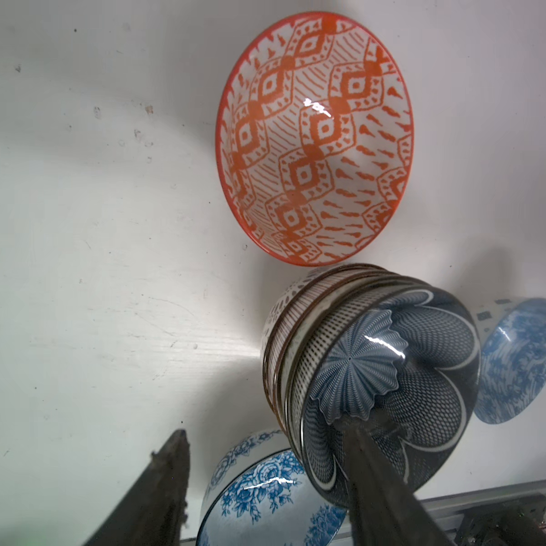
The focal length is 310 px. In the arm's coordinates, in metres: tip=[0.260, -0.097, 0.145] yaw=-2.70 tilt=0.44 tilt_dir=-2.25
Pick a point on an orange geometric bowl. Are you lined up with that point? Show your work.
Orange geometric bowl: at (313, 141)
Spot straight below the gripper: (196, 293)
Offset right in the picture: about 0.082 m
Offset up in the picture: about 0.095 m
Picture right, in the arm's axes = (cos(yaw), sin(yaw)) = (cos(-2.70), sin(-2.70)) = (-0.904, -0.427)
Picture up, in the arm's axes = (-sin(yaw), cos(yaw)) = (0.427, -0.904)
Move = offset right * picture right + offset up * picture up = 0.082 * (-0.904, -0.427) + 0.095 * (0.427, -0.904) = (-0.034, -0.121) m
Target = tip + move = (0.260, -0.097) + (-0.034, -0.121) = (0.226, -0.218) m
Distance to move = sqrt((-0.034)^2 + (-0.121)^2) = 0.126 m
Lined up (within 0.02 m)? 0.126 >= 0.02, so no
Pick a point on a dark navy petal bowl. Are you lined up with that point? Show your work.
Dark navy petal bowl: at (398, 378)
Spot straight below the gripper: (196, 293)
Offset right in the picture: about 0.116 m
Offset up in the picture: about -0.046 m
Picture right, in the arm's axes = (cos(yaw), sin(yaw)) = (cos(-2.70), sin(-2.70)) = (-0.904, -0.427)
Picture up, in the arm's axes = (-sin(yaw), cos(yaw)) = (0.427, -0.904)
Move = offset right * picture right + offset up * picture up = 0.116 * (-0.904, -0.427) + (-0.046) * (0.427, -0.904) = (-0.125, -0.008) m
Target = tip + move = (0.260, -0.097) + (-0.125, -0.008) = (0.135, -0.105) m
Distance to move = sqrt((-0.125)^2 + (-0.008)^2) = 0.125 m
Lined up (within 0.02 m)? 0.125 >= 0.02, so no
